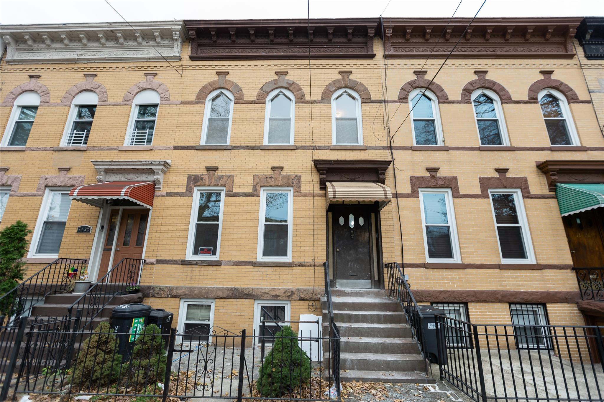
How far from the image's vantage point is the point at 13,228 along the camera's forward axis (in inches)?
272

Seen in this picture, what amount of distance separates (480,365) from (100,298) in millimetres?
7761

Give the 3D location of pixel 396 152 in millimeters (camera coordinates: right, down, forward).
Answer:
(2785, -1421, 8648)

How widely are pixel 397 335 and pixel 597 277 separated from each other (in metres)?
5.89

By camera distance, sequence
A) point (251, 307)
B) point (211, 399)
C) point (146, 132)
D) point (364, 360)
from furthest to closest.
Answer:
1. point (146, 132)
2. point (251, 307)
3. point (364, 360)
4. point (211, 399)

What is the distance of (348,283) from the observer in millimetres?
7852

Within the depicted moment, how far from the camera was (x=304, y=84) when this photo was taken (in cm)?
947

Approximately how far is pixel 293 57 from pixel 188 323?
28.2 ft

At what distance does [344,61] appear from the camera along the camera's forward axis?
962 centimetres

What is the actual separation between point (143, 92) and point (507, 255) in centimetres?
1201

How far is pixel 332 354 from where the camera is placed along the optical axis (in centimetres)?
529

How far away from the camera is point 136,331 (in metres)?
6.05

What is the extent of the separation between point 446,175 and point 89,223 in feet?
34.0

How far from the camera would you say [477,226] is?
26.2 ft

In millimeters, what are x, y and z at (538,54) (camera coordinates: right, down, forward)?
(7571, -4708, 9359)

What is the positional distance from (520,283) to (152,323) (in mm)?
8971

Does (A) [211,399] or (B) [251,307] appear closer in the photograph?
(A) [211,399]

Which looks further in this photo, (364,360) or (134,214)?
(134,214)

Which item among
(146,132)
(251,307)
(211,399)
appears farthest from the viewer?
(146,132)

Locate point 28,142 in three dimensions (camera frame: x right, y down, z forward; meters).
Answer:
(-8.63, -1.85, 9.24)

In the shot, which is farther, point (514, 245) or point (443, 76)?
point (443, 76)

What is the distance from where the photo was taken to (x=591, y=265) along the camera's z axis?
25.3ft

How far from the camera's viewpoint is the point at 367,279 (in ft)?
25.9
